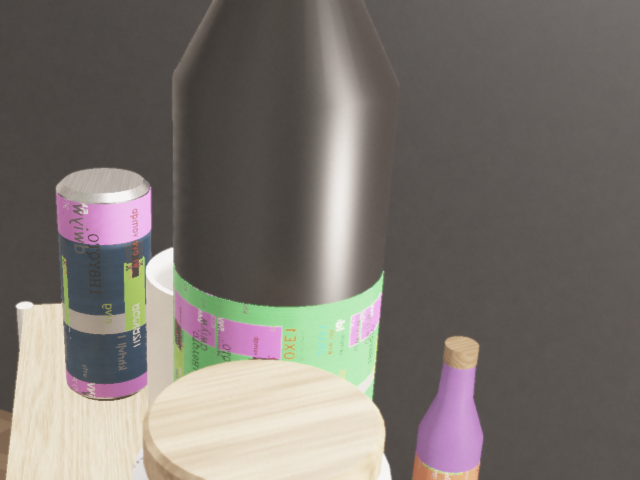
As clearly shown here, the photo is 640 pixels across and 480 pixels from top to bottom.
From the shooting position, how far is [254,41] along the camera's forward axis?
1.067ft

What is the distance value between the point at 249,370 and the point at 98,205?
8.67 inches

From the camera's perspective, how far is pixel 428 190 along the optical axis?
1.084 m

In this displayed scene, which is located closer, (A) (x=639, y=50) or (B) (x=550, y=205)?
(A) (x=639, y=50)

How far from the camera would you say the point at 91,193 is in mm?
515

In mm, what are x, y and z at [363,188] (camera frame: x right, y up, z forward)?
(16, 19, 346)

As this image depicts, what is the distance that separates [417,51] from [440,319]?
324 millimetres

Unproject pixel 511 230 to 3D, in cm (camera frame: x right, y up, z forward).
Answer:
(21.8, 1.1, 106.0)

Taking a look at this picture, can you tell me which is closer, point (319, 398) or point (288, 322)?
point (319, 398)

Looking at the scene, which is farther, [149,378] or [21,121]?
[21,121]

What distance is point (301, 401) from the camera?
311mm

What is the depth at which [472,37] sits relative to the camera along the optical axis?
1005 millimetres

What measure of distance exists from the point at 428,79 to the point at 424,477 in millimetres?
439

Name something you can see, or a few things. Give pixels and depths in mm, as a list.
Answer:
- bottle [451, 420]: 836 mm

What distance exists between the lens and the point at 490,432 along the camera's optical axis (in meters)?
1.158

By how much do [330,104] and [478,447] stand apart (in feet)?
1.940

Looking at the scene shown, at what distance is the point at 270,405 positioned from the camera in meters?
0.307

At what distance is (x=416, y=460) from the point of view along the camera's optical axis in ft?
2.853
